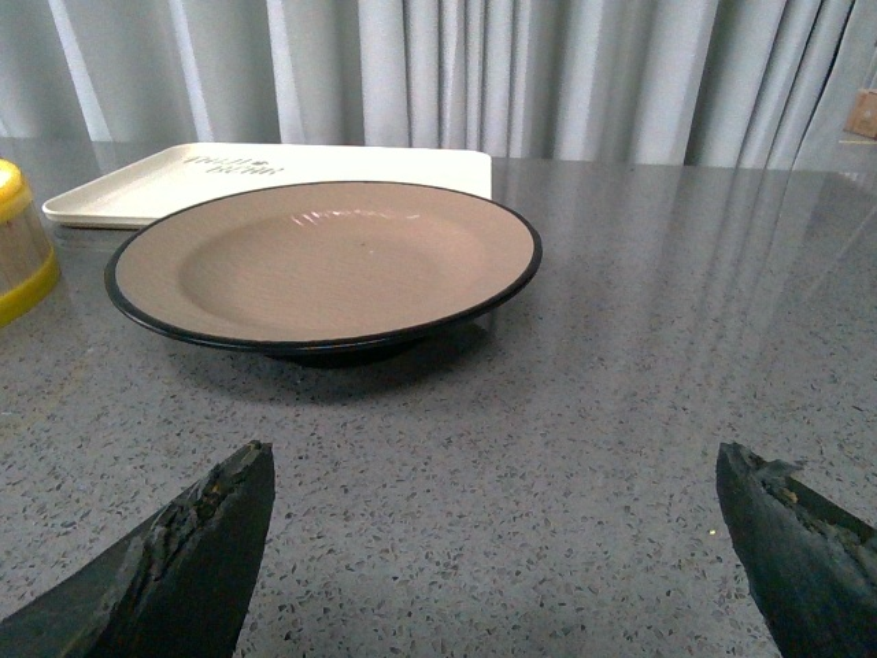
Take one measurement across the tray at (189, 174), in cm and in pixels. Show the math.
True size: about 43.6 cm
Opposite edges: (59, 194), (489, 158)
Size in the image = sqrt((489 - 59)^2 + (194 - 158)^2) = 432 px
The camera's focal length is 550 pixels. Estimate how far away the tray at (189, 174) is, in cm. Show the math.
Distance = focal length * true size / size in the image = 550 * 43.6 / 432 = 55.5 cm
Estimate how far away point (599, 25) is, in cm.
60.5
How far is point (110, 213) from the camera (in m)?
0.479
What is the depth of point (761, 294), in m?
0.360
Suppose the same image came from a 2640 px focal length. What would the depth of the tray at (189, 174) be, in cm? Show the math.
Distance = focal length * true size / size in the image = 2640 * 43.6 / 432 = 266.4 cm
